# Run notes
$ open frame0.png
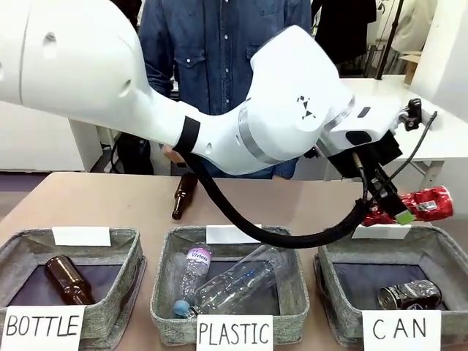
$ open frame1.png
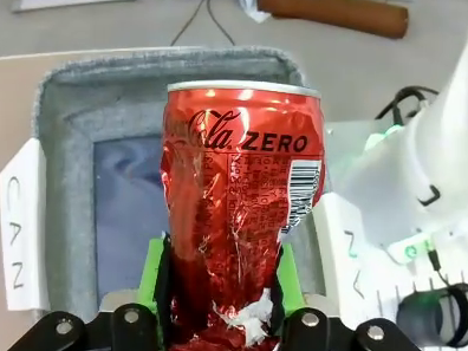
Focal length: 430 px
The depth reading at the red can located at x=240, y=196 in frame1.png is 0.120 m.
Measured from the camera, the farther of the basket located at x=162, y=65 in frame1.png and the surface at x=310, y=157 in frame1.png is the basket located at x=162, y=65 in frame1.png.
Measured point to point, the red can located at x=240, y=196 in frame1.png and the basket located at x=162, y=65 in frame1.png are 0.267 m apart.
